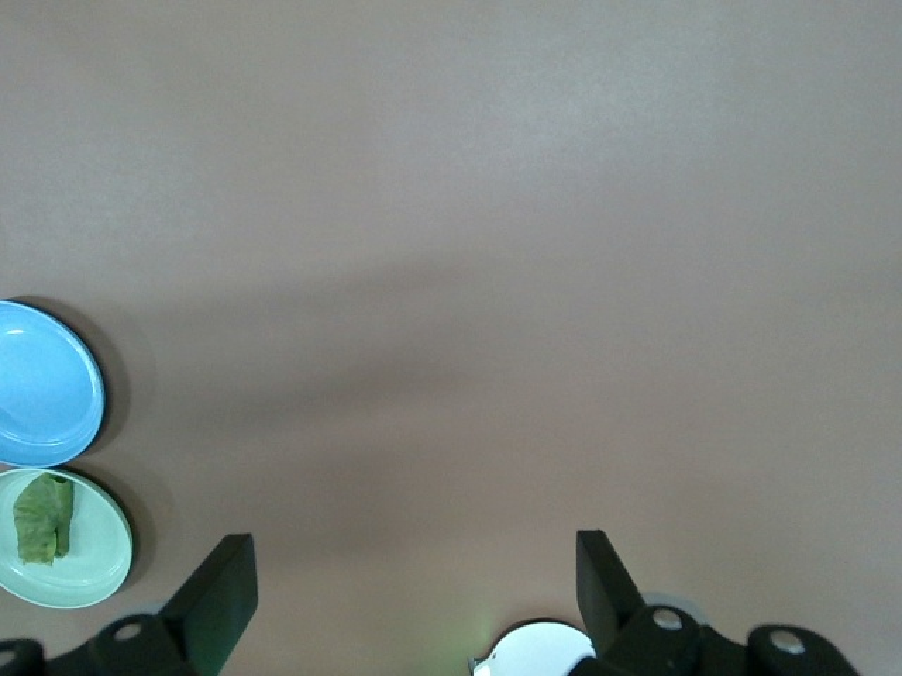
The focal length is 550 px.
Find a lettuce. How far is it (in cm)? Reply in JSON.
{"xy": [42, 517], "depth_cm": 65.0}
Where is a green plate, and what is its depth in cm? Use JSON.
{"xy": [99, 562], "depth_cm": 67.7}
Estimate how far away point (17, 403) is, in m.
0.62
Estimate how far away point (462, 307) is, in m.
0.58
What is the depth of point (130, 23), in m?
0.52
